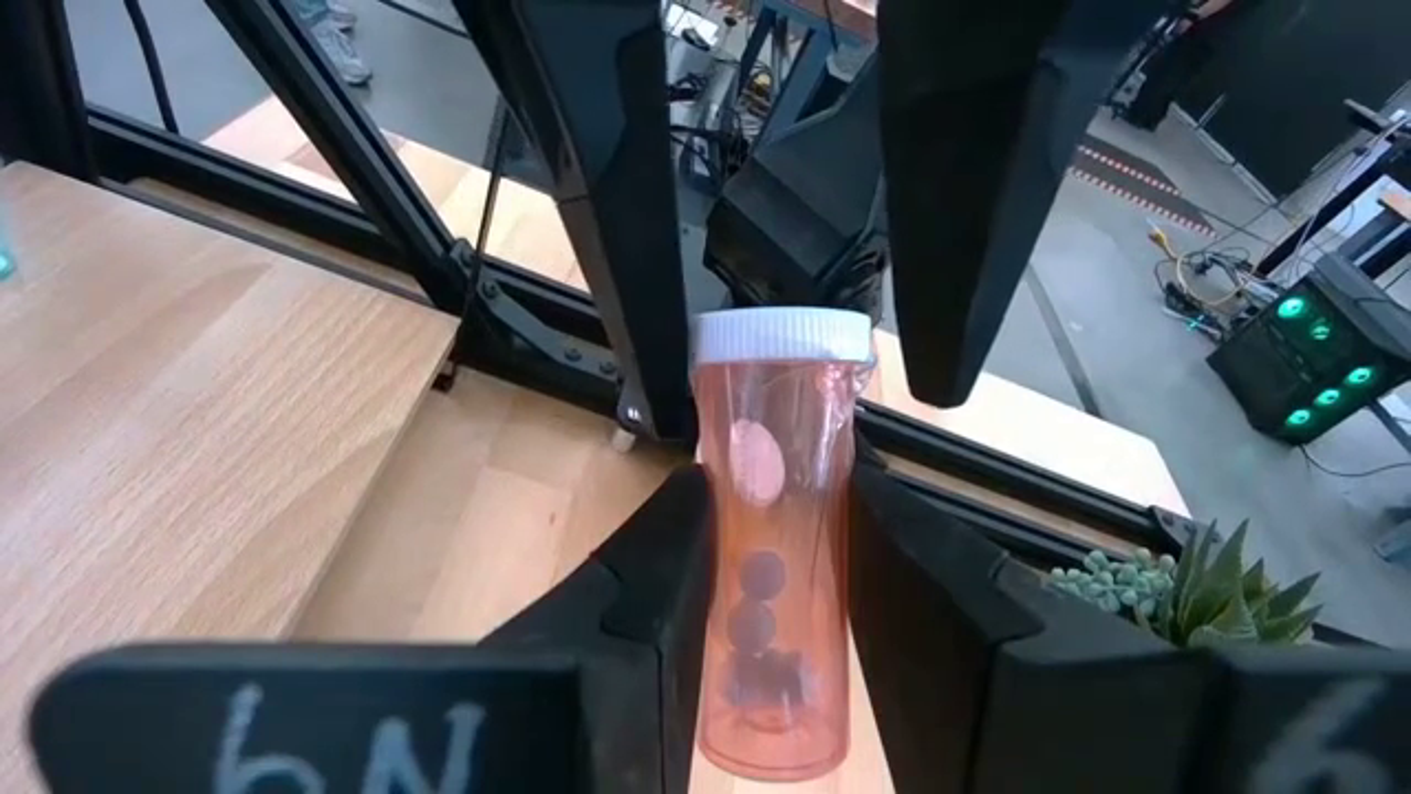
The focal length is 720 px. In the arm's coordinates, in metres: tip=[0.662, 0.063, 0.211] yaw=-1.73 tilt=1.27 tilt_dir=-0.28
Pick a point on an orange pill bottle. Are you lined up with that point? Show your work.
Orange pill bottle: pixel (772, 554)
Going straight down, the gripper lands at: (774, 513)
Offset right in the image ≈ -0.005 m
Offset up in the image ≈ -0.014 m
Image right, in the arm's axes = (cos(yaw), sin(yaw)) = (cos(-1.73), sin(-1.73)) = (-0.159, -0.987)
Image up, in the arm's axes = (-sin(yaw), cos(yaw)) = (0.987, -0.159)
Move = offset right × image right + offset up × image up = -0.005 × (-0.159, -0.987) + (-0.014) × (0.987, -0.159) = (-0.013, 0.007) m
Target = tip + move = (0.662, 0.063) + (-0.013, 0.007) = (0.649, 0.070) m
Length of the move = √((-0.013)² + 0.007²) = 0.015 m
Lined up (within 0.02 m)? 0.015 < 0.02, so yes
